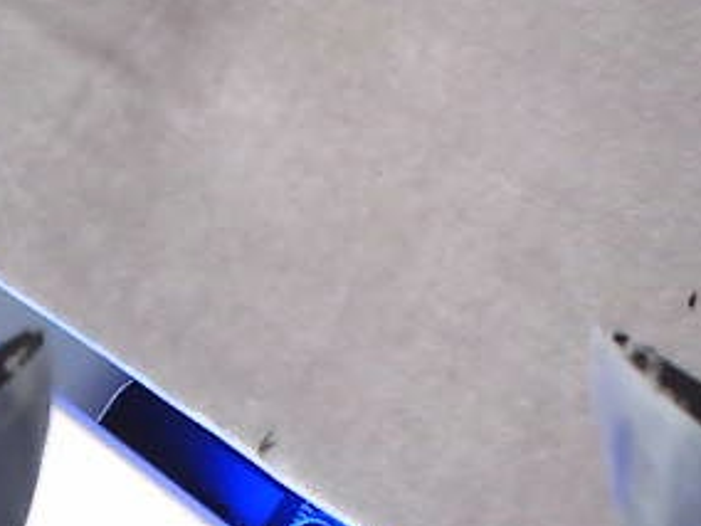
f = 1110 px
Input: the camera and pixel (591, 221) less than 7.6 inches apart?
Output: Nope
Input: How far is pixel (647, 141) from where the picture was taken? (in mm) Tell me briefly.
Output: From the lens, pixel (647, 141) is about 407 millimetres away.
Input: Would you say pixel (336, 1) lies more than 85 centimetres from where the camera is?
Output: Nope
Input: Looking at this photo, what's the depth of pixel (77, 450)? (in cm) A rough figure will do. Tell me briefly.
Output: The z-distance from the camera to pixel (77, 450) is 44 centimetres.
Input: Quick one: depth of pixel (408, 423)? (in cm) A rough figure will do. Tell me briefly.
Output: The distance from the camera to pixel (408, 423) is 41 centimetres.
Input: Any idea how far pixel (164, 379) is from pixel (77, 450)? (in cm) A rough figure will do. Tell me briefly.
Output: In the real scene, pixel (164, 379) and pixel (77, 450) are separated by 4 centimetres, point to point.
